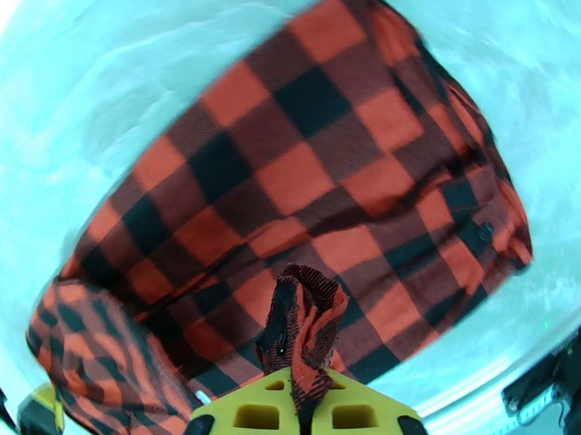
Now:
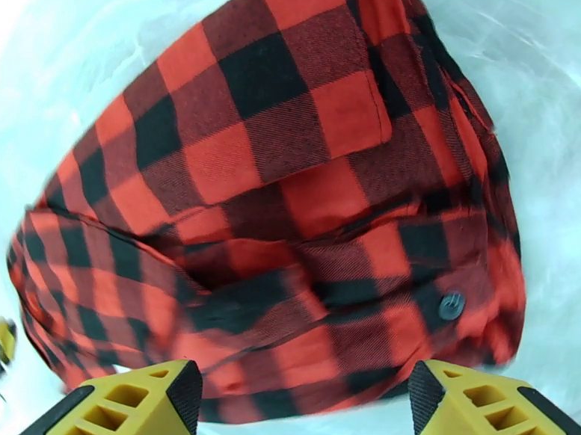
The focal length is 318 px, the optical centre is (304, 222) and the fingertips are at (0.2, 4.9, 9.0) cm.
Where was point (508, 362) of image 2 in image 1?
[530, 261]
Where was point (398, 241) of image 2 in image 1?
[442, 200]
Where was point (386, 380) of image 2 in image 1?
[458, 302]
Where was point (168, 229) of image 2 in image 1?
[241, 250]
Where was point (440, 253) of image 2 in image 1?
[470, 199]
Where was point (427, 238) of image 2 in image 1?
[460, 192]
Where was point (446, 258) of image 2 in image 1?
[474, 201]
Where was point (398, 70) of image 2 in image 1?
[412, 83]
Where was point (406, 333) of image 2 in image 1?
[461, 262]
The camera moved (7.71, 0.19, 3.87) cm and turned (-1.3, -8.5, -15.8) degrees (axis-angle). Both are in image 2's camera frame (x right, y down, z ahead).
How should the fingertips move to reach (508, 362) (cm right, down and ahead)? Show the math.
In image 1: (530, 261)
Lens distortion: too large to triangulate
Depth by eye ≈ 13.0 cm
Right of the camera ≈ 11.1 cm
Down from the camera ≈ 7.6 cm
From the fingertips = (right, down, depth) - fingertips = (11.1, 7.6, 13.0) - (0.2, 4.9, 9.0) = (10.9, 2.7, 4.0) cm
Would closing now pinch that exact spot? no
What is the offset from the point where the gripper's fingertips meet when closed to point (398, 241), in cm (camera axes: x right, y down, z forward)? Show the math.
In image 1: (442, 200)
Lens distortion: too large to triangulate
Depth by eye ≈ 13.9 cm
Right of the camera ≈ 4.3 cm
Down from the camera ≈ 0.9 cm
From the fingertips = (right, down, depth) - fingertips = (4.3, 0.9, 13.9) - (0.2, 4.9, 9.0) = (4.1, -4.0, 4.9) cm
Would closing now pinch that exact spot? no
